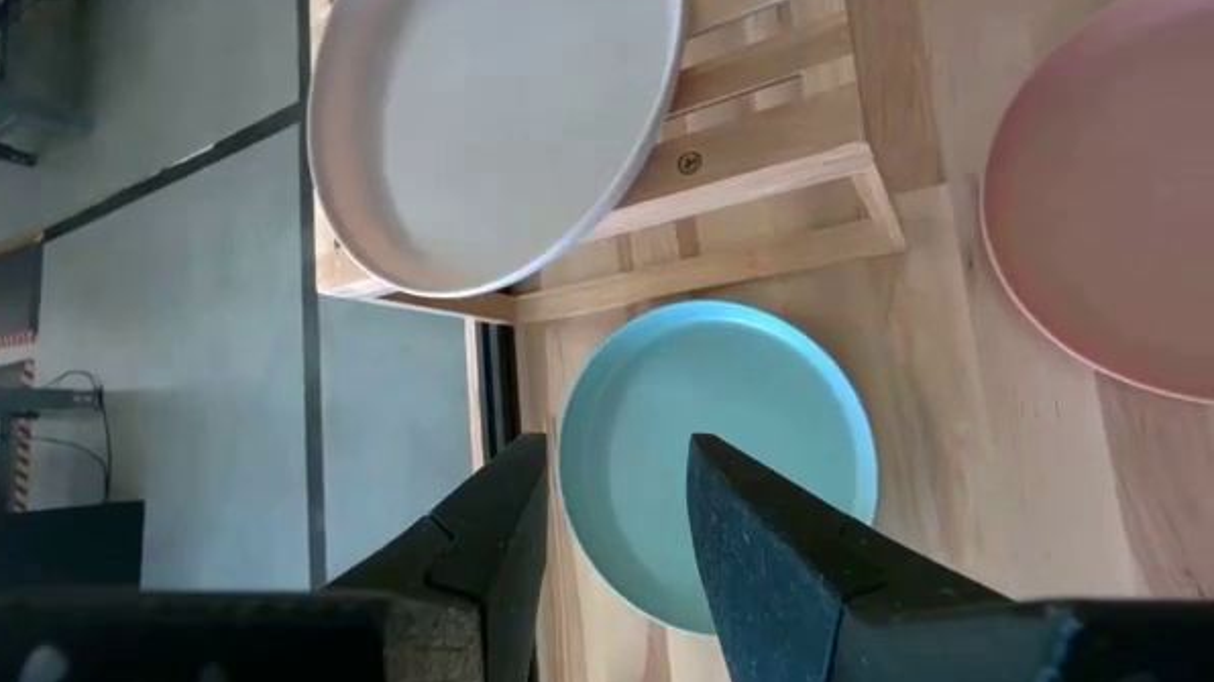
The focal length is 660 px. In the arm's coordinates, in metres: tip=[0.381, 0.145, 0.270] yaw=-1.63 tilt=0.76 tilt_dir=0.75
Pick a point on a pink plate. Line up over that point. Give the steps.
Pink plate: pixel (1098, 184)
Spot straight below the gripper: (897, 450)
Gap right in the picture: about 0.093 m
Gap up in the picture: about 0.121 m
Picture right, in the arm's axes = (cos(yaw), sin(yaw)) = (cos(-1.63), sin(-1.63)) = (-0.059, -0.998)
Picture up, in the arm's axes = (-sin(yaw), cos(yaw)) = (0.998, -0.059)
Move = gap right * picture right + gap up * picture up = 0.093 * (-0.059, -0.998) + 0.121 * (0.998, -0.059) = (0.115, -0.100) m
Goal = tip + move = (0.381, 0.145) + (0.115, -0.100) = (0.496, 0.045) m
Distance to move = sqrt(0.115^2 + (-0.100)^2) = 0.152 m
Lined up to begin with (within 0.02 m)? 0.152 >= 0.02, so no
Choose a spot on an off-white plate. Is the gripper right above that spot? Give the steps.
Off-white plate: pixel (495, 78)
Spot straight below the gripper: (897, 450)
Gap right in the picture: about -0.116 m
Gap up in the picture: about 0.155 m
Picture right, in the arm's axes = (cos(yaw), sin(yaw)) = (cos(-1.63), sin(-1.63)) = (-0.059, -0.998)
Picture up, in the arm's axes = (-sin(yaw), cos(yaw)) = (0.998, -0.059)
Move = gap right * picture right + gap up * picture up = -0.116 * (-0.059, -0.998) + 0.155 * (0.998, -0.059) = (0.162, 0.107) m
Goal = tip + move = (0.381, 0.145) + (0.162, 0.107) = (0.543, 0.252) m
Distance to move = sqrt(0.162^2 + 0.107^2) = 0.194 m
Lined up (within 0.02 m)? 0.194 >= 0.02, so no
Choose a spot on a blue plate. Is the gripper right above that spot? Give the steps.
Blue plate: pixel (705, 367)
Spot straight below the gripper: (897, 450)
Gap right in the picture: about -0.100 m
Gap up in the picture: about 0.048 m
Picture right, in the arm's axes = (cos(yaw), sin(yaw)) = (cos(-1.63), sin(-1.63)) = (-0.059, -0.998)
Picture up, in the arm's axes = (-sin(yaw), cos(yaw)) = (0.998, -0.059)
Move = gap right * picture right + gap up * picture up = -0.100 * (-0.059, -0.998) + 0.048 * (0.998, -0.059) = (0.054, 0.097) m
Goal = tip + move = (0.381, 0.145) + (0.054, 0.097) = (0.435, 0.242) m
Distance to move = sqrt(0.054^2 + 0.097^2) = 0.111 m
Lined up (within 0.02 m)? 0.111 >= 0.02, so no
